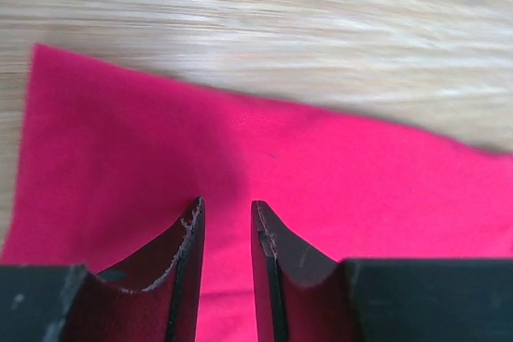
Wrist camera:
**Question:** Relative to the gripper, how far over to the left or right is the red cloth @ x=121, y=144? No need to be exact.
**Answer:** 4 cm left.

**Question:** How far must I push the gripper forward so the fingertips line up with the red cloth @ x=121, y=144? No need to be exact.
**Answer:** About 1 cm.

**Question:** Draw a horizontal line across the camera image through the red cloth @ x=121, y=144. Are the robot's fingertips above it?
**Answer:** No.

